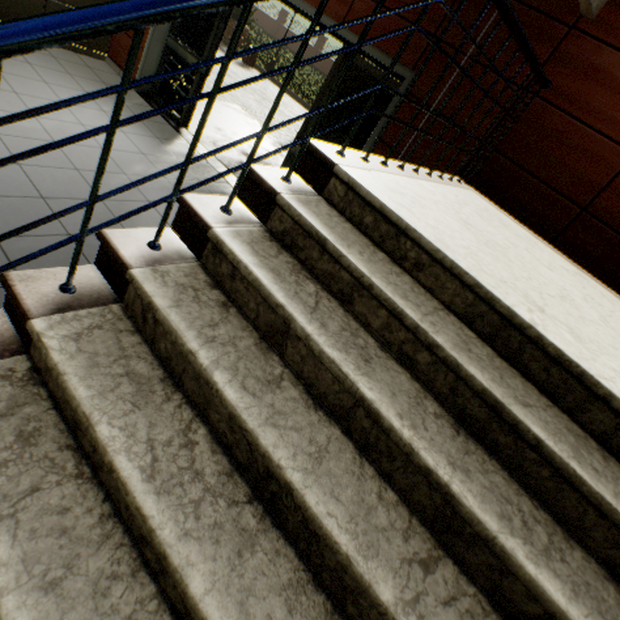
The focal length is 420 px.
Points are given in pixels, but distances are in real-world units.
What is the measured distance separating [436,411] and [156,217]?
350cm

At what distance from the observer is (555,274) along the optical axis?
262 centimetres

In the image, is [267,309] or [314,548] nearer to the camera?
[314,548]

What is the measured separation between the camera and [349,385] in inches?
53.2

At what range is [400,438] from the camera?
128 centimetres

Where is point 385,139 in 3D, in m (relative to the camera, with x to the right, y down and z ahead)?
(0.77, -1.76, 4.22)

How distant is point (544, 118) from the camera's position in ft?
11.2

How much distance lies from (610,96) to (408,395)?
3.21 meters

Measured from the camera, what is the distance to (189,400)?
141 cm

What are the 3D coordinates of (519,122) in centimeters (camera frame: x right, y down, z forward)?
(179, -160, 351)

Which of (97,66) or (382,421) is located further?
(97,66)

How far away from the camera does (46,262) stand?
296cm

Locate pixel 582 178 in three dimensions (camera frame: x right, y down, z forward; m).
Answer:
(2.19, -1.06, 3.34)

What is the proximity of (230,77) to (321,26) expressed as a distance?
410 inches

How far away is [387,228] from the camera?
1.83 m

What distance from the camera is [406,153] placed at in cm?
412

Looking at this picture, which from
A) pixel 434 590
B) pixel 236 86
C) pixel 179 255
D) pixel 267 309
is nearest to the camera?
pixel 434 590

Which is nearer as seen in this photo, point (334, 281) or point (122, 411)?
point (122, 411)

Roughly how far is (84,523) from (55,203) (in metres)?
3.14

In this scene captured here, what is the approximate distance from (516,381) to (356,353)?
60 centimetres

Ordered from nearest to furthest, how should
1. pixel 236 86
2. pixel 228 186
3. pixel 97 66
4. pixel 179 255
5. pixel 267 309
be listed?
1. pixel 236 86
2. pixel 267 309
3. pixel 179 255
4. pixel 228 186
5. pixel 97 66

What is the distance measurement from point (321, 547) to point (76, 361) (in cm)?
91

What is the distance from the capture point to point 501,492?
132cm
